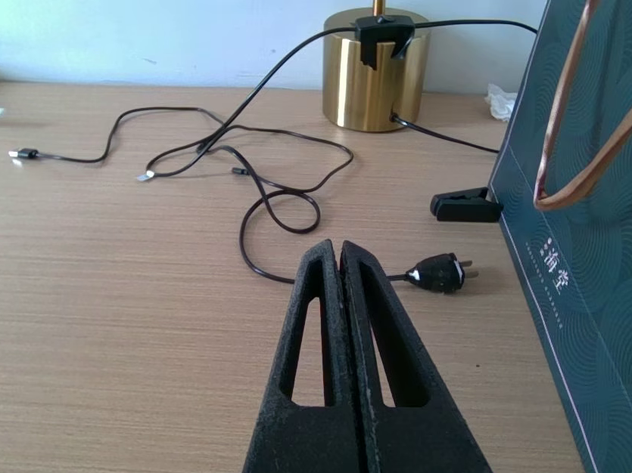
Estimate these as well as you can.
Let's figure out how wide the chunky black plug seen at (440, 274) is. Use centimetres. Best guess: 3.1cm.
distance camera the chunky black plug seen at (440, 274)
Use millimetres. It's roughly 389mm from the lens.
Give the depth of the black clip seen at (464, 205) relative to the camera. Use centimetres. About 45.9cm.
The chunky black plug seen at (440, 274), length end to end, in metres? Somewhere around 0.047m.
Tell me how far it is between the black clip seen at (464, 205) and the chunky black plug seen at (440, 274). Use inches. The distance is about 4.1in.
